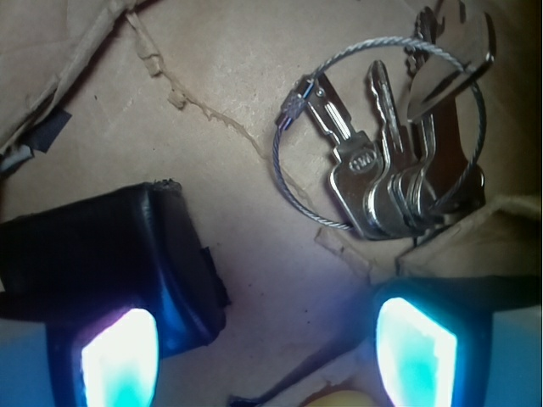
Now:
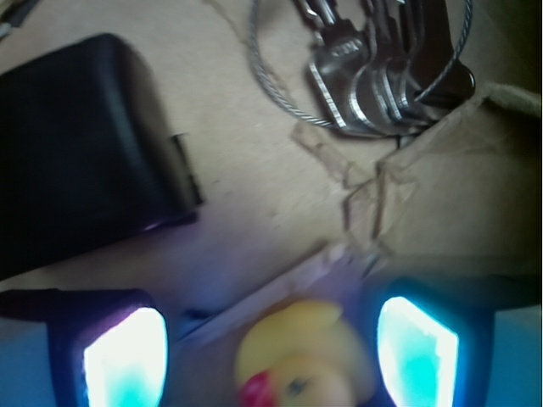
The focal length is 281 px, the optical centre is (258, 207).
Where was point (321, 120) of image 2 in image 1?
[342, 225]
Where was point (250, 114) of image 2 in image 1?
[276, 224]
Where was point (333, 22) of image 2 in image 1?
[348, 137]
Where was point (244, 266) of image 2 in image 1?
[279, 358]
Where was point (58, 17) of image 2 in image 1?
[89, 143]
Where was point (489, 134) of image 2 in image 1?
[500, 226]
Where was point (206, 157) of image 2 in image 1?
[239, 265]
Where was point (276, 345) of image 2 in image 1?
out of view
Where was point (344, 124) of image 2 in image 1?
[363, 230]
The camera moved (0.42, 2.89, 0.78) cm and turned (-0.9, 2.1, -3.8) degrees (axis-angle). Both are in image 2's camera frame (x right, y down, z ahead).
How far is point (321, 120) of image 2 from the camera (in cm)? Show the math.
In image 1: (342, 225)
Lens distortion: small
With the camera's turn undone = (342, 225) rotated by (0.9, -2.1, 3.8) degrees = (330, 226)
Parallax in y = 226 - 120 = 106 px
Pixels from centre = 226 - 207 = 19 px
Depth = (focal length * move down - pixels from centre * move ahead) / parallax = (281 * 2.89 - 19 * 0.78) / 106 = (812.09 - 14.82) / 106 = 797.27 / 106 = 7.5 cm
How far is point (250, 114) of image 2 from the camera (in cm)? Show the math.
In image 1: (276, 224)
Lens distortion: small
With the camera's turn undone = (276, 224) rotated by (0.9, -2.1, 3.8) degrees = (265, 220)
Parallax in y = 220 - 114 = 106 px
Pixels from centre = 220 - 207 = 13 px
Depth = (focal length * move down - pixels from centre * move ahead) / parallax = (281 * 2.89 - 13 * 0.78) / 106 = (812.09 - 10.14) / 106 = 801.95 / 106 = 7.6 cm
